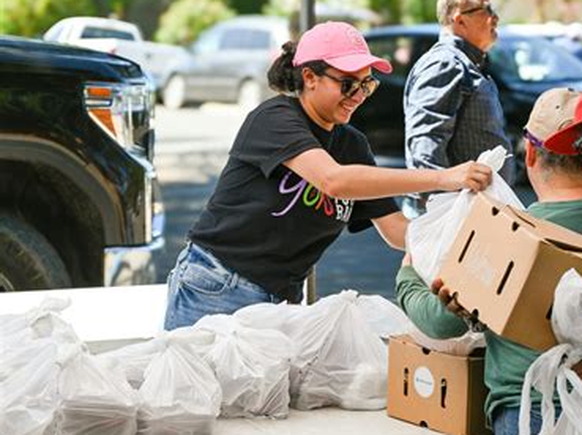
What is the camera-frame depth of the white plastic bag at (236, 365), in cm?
594.2
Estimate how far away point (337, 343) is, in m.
6.203
